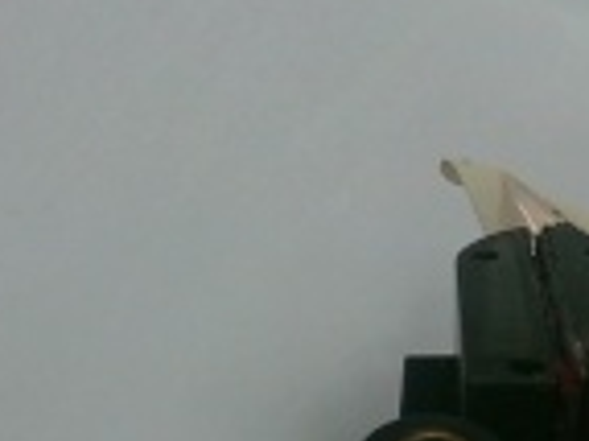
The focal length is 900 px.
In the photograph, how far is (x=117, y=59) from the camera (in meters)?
0.32

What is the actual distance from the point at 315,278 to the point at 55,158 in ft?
0.32

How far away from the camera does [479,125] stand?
0.27 meters

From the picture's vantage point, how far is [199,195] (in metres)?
0.27

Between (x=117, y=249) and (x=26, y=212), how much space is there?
0.03 metres

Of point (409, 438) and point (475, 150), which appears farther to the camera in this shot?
point (475, 150)

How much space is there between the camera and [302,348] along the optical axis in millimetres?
233

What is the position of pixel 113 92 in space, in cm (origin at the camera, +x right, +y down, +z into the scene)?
(-5.6, -4.1, 30.5)

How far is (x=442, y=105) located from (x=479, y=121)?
13 mm

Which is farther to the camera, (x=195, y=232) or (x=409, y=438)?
(x=195, y=232)

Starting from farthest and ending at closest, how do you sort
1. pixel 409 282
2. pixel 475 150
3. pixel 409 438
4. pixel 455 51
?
1. pixel 455 51
2. pixel 475 150
3. pixel 409 282
4. pixel 409 438

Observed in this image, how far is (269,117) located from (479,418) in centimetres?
21.4

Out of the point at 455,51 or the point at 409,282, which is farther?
the point at 455,51

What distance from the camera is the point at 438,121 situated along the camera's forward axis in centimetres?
27.0

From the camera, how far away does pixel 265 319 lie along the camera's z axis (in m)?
0.24

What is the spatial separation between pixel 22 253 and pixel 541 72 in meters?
0.16

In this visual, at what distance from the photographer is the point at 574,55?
27.5 cm

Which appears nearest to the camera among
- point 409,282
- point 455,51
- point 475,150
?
point 409,282

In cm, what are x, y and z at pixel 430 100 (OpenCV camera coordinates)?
(4.3, -3.7, 27.6)

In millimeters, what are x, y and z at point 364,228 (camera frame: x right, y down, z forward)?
(20, 2, 252)

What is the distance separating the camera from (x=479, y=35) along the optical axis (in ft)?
0.95

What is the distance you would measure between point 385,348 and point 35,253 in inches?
4.23

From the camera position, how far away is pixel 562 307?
0.09 m
